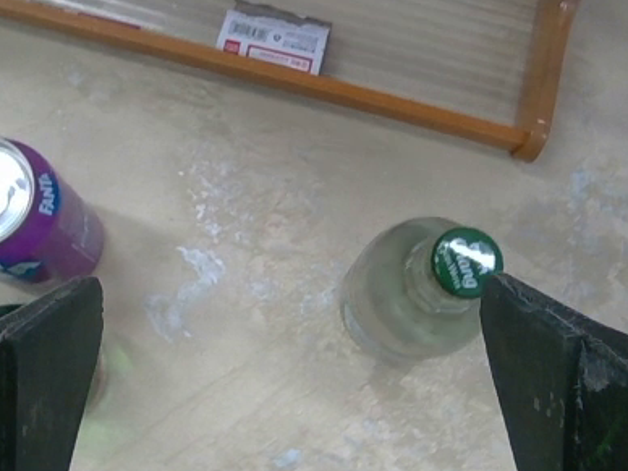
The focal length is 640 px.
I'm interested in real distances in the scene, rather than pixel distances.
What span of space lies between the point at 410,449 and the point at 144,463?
157mm

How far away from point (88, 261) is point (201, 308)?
2.89 inches

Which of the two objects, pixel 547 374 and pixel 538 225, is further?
pixel 538 225

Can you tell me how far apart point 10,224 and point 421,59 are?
0.286 metres

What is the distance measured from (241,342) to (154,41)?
19.7cm

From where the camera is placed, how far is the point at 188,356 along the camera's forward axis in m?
0.386

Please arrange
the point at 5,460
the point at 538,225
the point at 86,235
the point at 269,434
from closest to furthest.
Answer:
the point at 5,460, the point at 86,235, the point at 269,434, the point at 538,225

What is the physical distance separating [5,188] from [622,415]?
274 millimetres

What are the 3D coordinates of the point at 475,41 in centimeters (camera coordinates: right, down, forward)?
(11.2, -13.5, 44.2)

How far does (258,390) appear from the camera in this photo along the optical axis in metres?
0.384

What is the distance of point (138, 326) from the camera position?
387mm

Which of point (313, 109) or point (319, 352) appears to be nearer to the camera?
point (319, 352)

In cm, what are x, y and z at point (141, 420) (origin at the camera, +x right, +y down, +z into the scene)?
(-10.3, 10.9, 37.6)

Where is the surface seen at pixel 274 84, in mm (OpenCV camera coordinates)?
(-26, -98, 413)

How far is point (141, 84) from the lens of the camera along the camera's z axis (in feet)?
1.378

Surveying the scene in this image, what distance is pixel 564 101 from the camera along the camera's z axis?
0.438 meters

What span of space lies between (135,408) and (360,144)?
0.217 meters

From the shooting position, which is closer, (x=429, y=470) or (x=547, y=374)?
(x=547, y=374)

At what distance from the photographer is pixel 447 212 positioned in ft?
1.363

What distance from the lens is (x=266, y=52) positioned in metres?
0.408

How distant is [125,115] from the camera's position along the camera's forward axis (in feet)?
1.361

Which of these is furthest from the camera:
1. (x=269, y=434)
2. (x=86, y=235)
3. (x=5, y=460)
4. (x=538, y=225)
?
(x=538, y=225)

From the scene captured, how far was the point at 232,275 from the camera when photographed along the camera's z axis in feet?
1.305
